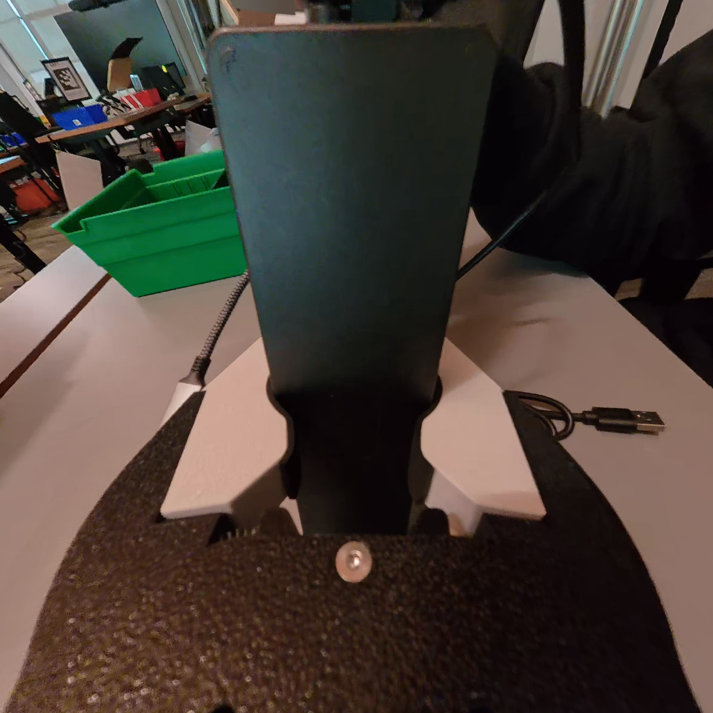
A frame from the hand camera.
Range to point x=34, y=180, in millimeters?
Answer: Depth: 3617 millimeters.
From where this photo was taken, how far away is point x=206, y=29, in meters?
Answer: About 1.58 meters.
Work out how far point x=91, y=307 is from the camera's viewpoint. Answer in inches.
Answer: Around 16 inches.
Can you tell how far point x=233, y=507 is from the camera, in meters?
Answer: Looks like 0.06 meters.
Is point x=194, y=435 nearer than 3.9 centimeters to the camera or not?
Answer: nope
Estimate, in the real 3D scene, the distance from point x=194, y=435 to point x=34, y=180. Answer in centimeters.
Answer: Just about 566 centimeters.
